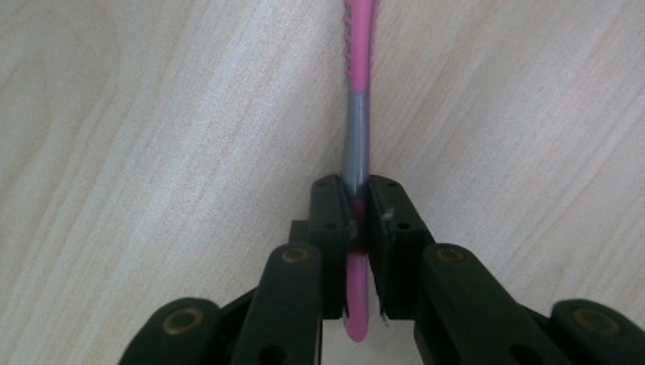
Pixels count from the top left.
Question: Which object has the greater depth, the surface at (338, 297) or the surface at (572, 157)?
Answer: The surface at (572, 157) is more distant.

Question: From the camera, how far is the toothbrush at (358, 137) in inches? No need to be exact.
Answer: Looks like 4 inches.

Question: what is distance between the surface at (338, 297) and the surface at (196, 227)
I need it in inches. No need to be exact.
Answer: ~2 inches

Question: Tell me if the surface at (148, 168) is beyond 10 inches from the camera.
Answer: no

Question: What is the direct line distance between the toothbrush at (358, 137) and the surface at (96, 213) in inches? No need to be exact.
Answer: roughly 4 inches

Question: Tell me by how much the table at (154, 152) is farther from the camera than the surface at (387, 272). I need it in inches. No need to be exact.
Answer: That's about 1 inch.

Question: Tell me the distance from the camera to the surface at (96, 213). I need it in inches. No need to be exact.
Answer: I'd estimate 4 inches.

